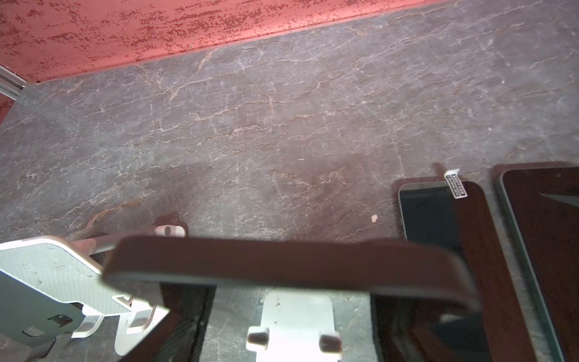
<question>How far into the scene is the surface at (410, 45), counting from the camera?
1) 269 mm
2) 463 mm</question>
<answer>1) 269 mm</answer>
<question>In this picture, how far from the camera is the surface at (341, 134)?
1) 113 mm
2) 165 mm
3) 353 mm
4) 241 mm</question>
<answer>4) 241 mm</answer>
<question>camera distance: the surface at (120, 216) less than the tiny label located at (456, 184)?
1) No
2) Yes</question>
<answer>1) No</answer>
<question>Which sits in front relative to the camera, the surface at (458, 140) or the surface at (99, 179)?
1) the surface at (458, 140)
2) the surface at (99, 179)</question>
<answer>1) the surface at (458, 140)</answer>
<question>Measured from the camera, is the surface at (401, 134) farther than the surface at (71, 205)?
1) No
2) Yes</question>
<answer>1) No</answer>
